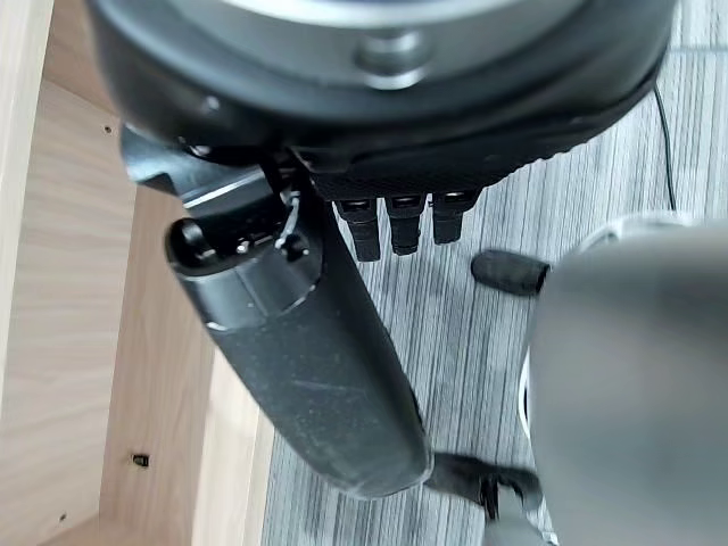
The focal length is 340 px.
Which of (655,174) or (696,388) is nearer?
(696,388)

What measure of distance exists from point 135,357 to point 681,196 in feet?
2.90

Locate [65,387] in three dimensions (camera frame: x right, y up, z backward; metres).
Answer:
(-0.466, -0.161, -0.538)

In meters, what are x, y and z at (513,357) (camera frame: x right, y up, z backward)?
(0.234, -0.114, -0.537)

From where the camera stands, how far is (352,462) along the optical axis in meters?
0.09

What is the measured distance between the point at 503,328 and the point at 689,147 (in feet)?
1.19

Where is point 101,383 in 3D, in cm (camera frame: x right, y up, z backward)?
(-45.1, -17.1, -59.4)

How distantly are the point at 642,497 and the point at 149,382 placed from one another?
65.9 cm

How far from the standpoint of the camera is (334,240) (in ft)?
0.23

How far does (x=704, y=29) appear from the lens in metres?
0.47

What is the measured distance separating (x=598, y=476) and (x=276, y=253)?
0.575 ft

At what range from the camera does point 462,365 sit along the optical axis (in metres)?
0.56

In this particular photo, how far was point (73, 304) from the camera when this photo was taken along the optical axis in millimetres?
530

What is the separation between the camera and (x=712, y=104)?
1.560ft

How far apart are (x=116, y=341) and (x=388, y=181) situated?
70.7 centimetres

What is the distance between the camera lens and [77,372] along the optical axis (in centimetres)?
55.2

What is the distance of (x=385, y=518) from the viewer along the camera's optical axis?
58.6 centimetres

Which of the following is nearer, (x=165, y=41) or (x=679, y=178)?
(x=165, y=41)

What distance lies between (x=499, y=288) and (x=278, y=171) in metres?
0.53

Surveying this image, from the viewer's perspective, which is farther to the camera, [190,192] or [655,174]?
[655,174]

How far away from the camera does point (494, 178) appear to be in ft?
0.24

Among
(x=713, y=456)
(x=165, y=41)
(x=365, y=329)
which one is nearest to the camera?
(x=165, y=41)

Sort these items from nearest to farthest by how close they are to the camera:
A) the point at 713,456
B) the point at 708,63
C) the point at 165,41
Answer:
the point at 165,41 → the point at 713,456 → the point at 708,63
